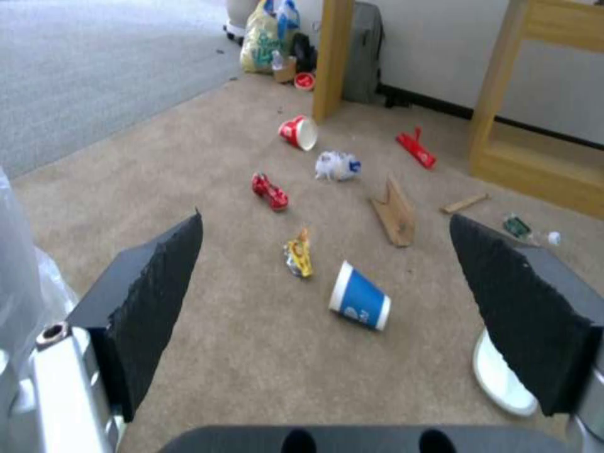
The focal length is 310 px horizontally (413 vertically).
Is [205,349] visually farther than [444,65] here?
No

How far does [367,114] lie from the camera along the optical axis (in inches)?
61.63

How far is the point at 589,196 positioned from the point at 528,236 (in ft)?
1.173

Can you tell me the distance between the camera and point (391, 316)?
2.188 feet

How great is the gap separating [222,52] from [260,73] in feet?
1.461

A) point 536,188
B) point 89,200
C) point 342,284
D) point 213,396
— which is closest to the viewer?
point 213,396

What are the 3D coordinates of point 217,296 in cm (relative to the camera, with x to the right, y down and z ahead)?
(-18.7, 11.4, 65.0)

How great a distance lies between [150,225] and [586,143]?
1.999m

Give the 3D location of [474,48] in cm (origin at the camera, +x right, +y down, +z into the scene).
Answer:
(89.7, -70.2, 157.7)

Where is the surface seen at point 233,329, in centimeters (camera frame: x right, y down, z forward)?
(-14.1, 15.5, 59.9)

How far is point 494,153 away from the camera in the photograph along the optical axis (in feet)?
3.735

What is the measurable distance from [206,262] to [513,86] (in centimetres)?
167.5

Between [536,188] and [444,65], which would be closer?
[536,188]

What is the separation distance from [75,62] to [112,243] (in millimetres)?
1350

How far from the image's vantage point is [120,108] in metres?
1.270

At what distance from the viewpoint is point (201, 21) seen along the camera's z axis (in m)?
2.779

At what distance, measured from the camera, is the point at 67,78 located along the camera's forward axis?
1416 millimetres

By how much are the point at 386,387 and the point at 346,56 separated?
1.418 m

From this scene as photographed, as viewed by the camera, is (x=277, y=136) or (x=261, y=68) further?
(x=261, y=68)

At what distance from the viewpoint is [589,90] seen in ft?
4.714

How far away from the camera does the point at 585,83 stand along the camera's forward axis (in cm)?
143.4

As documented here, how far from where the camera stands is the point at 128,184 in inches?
35.25

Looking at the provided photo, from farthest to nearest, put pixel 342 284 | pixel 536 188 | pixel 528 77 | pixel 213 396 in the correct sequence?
pixel 528 77 → pixel 536 188 → pixel 342 284 → pixel 213 396
